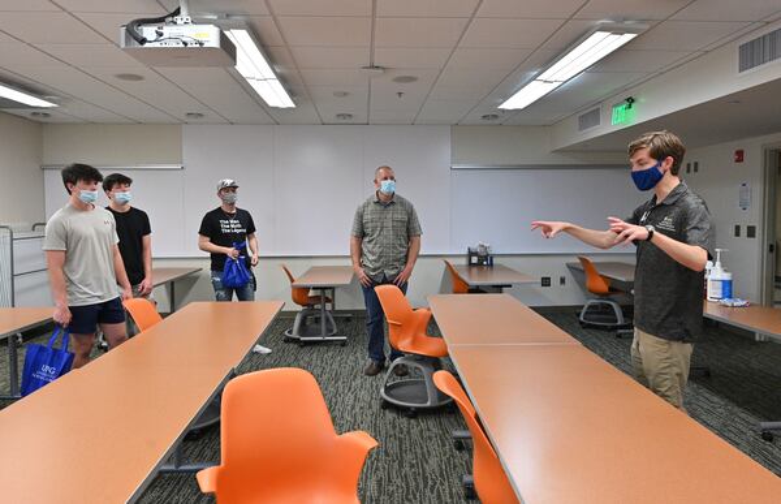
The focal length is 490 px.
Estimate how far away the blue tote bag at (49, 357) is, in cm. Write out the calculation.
Edge pixels: (62, 327), (22, 396)
Physical size ~ 37.7 cm
Size in the image = sqrt((62 - 22)**2 + (396 - 327)**2) = 80 px
Depth = focal length * physical size / size in the image = 490 * 37.7 / 80 = 230.9 cm
